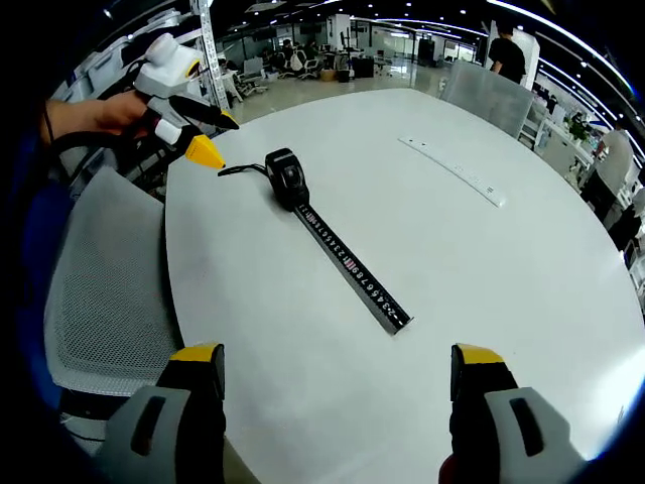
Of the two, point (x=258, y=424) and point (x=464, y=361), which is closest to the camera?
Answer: point (x=464, y=361)
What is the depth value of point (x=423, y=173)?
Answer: 38.6 cm
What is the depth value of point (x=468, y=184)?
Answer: 37.1 cm
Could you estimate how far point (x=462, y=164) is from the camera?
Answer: 41.2 cm
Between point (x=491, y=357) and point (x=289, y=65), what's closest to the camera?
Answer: point (x=491, y=357)
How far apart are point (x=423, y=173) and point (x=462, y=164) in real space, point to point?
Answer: 13.4 cm
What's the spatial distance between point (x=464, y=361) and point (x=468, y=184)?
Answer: 41.6 cm
